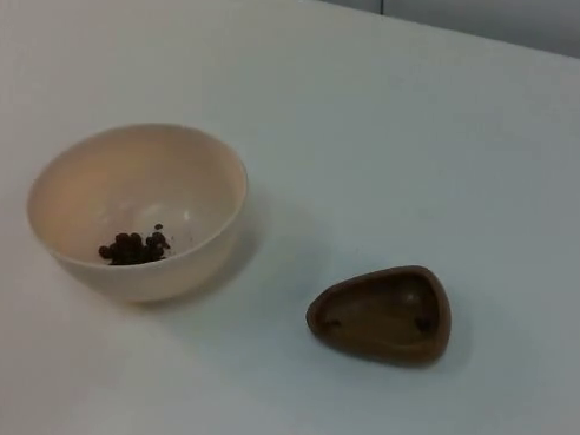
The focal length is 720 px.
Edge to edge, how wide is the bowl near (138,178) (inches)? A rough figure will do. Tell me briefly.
In reality, the bowl near (138,178) is 6 inches wide.

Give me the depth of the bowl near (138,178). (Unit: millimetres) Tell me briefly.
In camera coordinates, the bowl near (138,178) has a depth of 545 millimetres.

